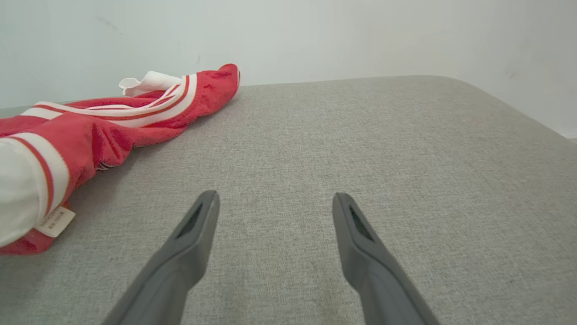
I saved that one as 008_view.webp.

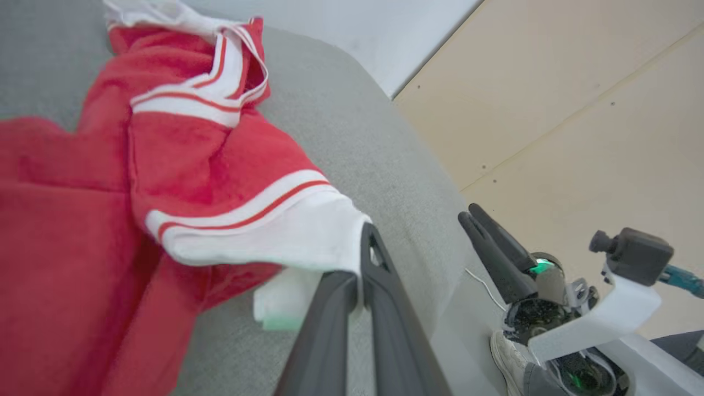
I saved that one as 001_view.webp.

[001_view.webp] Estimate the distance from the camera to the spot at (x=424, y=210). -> I'd say 372 mm.
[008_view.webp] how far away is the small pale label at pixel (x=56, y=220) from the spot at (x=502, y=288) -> Just about 272 mm.
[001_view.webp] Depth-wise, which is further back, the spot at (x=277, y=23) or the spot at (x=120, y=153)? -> The spot at (x=277, y=23), I'd say.
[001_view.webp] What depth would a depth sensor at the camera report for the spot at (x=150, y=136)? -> Approximately 161 mm.
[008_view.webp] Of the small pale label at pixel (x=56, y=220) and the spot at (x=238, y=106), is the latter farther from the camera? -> yes
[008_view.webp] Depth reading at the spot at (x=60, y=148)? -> The depth is 170 mm.
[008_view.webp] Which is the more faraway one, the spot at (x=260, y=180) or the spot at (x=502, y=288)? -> That would be the spot at (x=260, y=180).
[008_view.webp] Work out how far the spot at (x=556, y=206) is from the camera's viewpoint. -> I'd say 211 mm.
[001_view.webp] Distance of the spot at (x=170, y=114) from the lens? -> It's roughly 168 mm from the lens.
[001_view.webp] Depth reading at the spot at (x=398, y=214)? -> Depth: 324 mm.
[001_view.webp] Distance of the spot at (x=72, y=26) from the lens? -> I'd say 198 mm.
